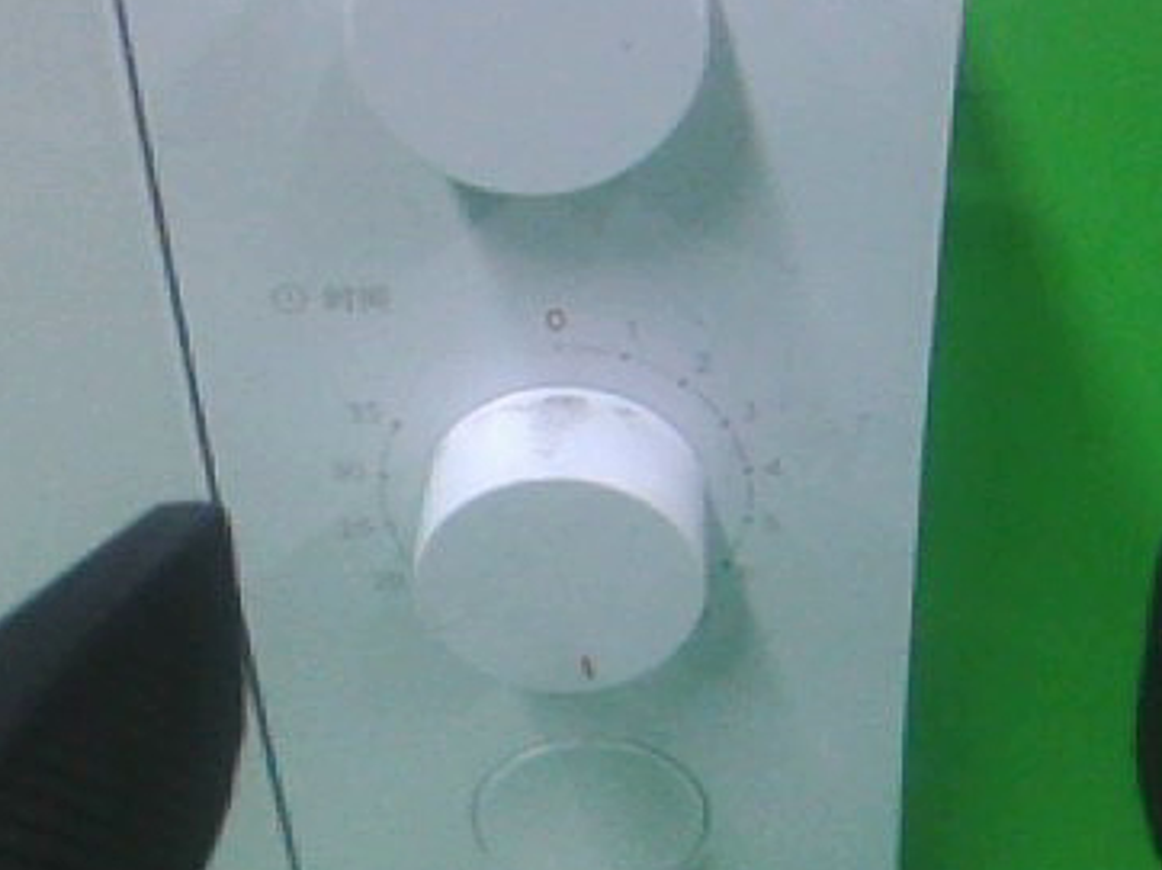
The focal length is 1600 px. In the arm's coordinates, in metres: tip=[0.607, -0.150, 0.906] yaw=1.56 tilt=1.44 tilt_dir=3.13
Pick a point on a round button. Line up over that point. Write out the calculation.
Round button: pixel (585, 817)
Where the gripper would land: below the image
Gap right in the image: about -0.013 m
Gap up in the image: about 0.073 m
Image right, in the arm's axes = (cos(yaw), sin(yaw)) = (cos(1.56), sin(1.56)) = (0.011, 1.000)
Image up, in the arm's axes = (-sin(yaw), cos(yaw)) = (-1.000, 0.011)
Move = gap right * image right + gap up * image up = -0.013 * (0.011, 1.000) + 0.073 * (-1.000, 0.011) = (-0.073, -0.012) m
Goal = tip + move = (0.607, -0.150) + (-0.073, -0.012) = (0.534, -0.162) m
Length of the move = sqrt((-0.073)^2 + (-0.012)^2) = 0.074 m
Lined up before moving (within 0.02 m)? 0.074 >= 0.02, so no
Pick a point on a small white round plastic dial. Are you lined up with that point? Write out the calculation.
Small white round plastic dial: pixel (563, 540)
Where the gripper would land: below the image
Gap right in the image: about -0.015 m
Gap up in the image: about 0.058 m
Image right, in the arm's axes = (cos(yaw), sin(yaw)) = (cos(1.56), sin(1.56)) = (0.011, 1.000)
Image up, in the arm's axes = (-sin(yaw), cos(yaw)) = (-1.000, 0.011)
Move = gap right * image right + gap up * image up = -0.015 * (0.011, 1.000) + 0.058 * (-1.000, 0.011) = (-0.058, -0.014) m
Goal = tip + move = (0.607, -0.150) + (-0.058, -0.014) = (0.549, -0.164) m
Length of the move = sqrt((-0.058)^2 + (-0.014)^2) = 0.060 m
Lined up (within 0.02 m)? 0.060 >= 0.02, so no
